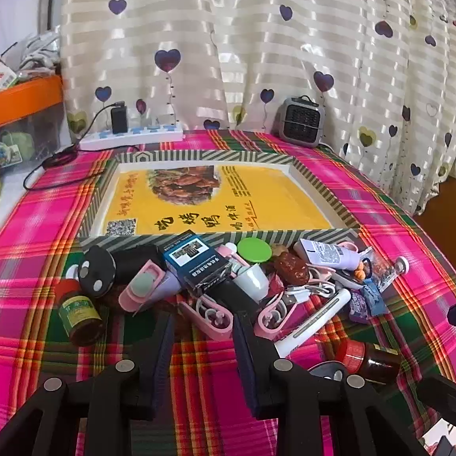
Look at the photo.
Would the left-right distance between the power strip and the pink clip start shrinking if the power strip rolled toward the right of the picture?
Answer: Yes.
To widen the gap between the green-labelled jar and the pink clip, which way in the picture should the green-labelled jar be slid, right or left?
Answer: Left.
Advising a photographer using on-camera flash on two matching objects: which risks being underexposed, the power strip or the pink clip?
Answer: The power strip.
Under the convention that brightness falls off with distance from the lens in a depth image, which object shows up more brightly, the green-labelled jar or the power strip?
Answer: The green-labelled jar.
